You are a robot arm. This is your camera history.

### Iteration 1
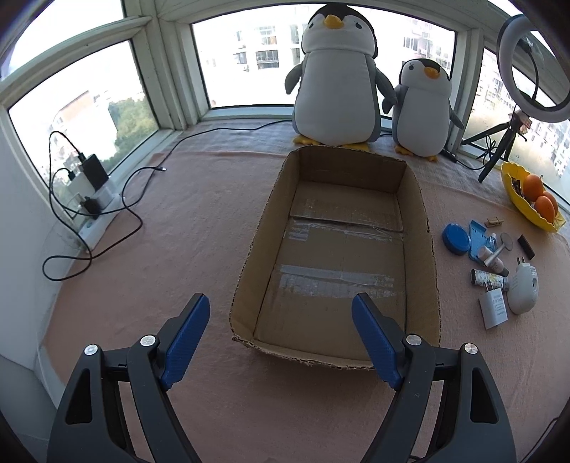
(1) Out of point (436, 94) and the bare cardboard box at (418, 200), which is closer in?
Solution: bare cardboard box at (418, 200)
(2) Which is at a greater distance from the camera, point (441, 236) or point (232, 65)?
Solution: point (232, 65)
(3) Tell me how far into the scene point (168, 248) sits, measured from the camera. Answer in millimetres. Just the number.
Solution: 280

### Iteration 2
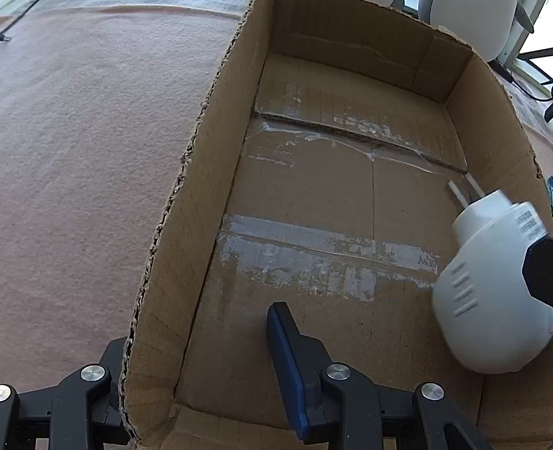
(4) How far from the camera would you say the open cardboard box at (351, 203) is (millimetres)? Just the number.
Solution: 167
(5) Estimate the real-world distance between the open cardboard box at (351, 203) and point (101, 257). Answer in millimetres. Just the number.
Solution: 128
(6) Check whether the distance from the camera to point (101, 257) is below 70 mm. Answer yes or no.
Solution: no

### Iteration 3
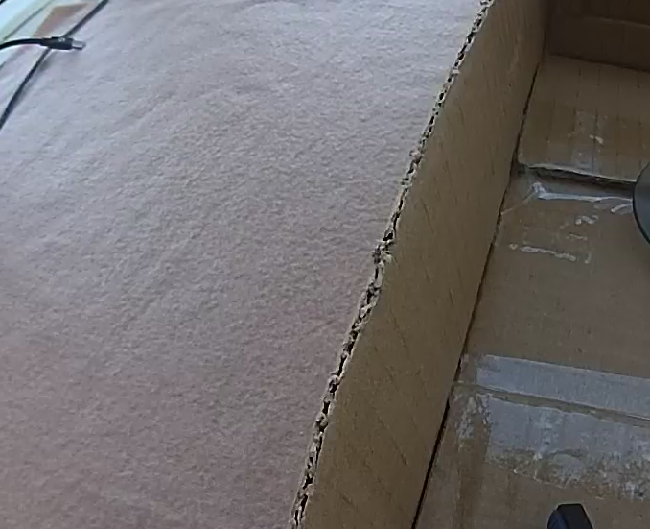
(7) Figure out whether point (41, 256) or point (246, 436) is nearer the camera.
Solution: point (246, 436)

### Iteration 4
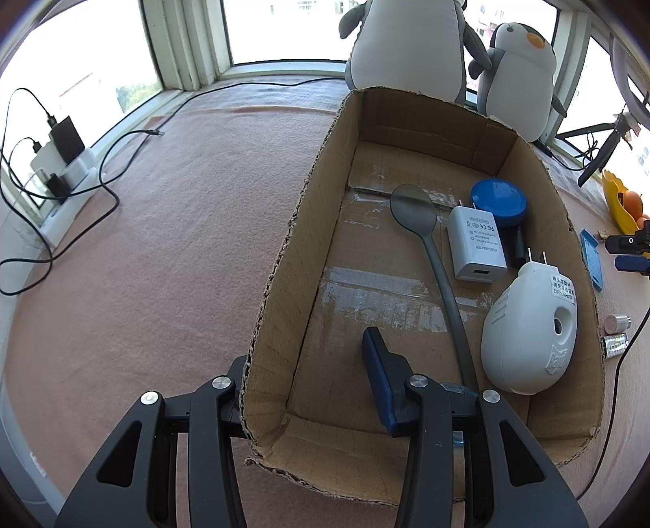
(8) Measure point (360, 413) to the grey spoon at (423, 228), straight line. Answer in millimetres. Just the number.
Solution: 127
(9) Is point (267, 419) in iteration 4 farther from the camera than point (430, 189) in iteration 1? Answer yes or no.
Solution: no

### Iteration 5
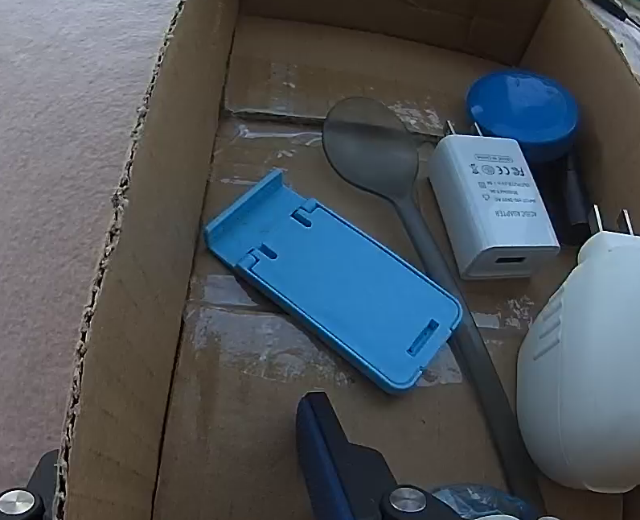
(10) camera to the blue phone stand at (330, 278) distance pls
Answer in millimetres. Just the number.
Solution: 147
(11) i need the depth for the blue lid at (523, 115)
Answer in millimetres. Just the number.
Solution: 185
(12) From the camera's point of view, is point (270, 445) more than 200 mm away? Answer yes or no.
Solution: no
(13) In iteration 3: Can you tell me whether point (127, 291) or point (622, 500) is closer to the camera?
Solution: point (622, 500)
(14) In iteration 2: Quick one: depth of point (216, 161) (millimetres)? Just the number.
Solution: 122
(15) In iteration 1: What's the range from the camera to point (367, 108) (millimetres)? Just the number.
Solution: 327
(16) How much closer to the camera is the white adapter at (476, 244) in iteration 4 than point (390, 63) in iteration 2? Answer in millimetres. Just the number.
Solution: 86
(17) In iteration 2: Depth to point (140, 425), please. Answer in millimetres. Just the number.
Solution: 63
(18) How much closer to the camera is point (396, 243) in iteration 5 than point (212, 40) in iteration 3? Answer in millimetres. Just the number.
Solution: 137
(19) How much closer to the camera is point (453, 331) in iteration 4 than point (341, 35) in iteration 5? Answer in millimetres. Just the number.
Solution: 100
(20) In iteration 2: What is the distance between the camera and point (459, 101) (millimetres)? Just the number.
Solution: 212
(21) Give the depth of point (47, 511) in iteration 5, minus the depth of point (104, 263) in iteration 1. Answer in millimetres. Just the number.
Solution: -206
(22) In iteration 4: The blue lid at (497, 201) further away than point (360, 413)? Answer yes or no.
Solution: yes
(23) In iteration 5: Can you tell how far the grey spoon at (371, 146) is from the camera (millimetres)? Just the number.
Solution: 187
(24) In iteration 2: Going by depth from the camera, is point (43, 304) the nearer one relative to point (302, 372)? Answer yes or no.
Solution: no
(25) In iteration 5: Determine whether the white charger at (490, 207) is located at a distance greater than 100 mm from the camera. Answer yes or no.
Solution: yes
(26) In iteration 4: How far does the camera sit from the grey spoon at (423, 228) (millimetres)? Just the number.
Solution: 164
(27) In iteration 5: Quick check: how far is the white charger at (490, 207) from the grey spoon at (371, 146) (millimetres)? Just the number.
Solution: 54
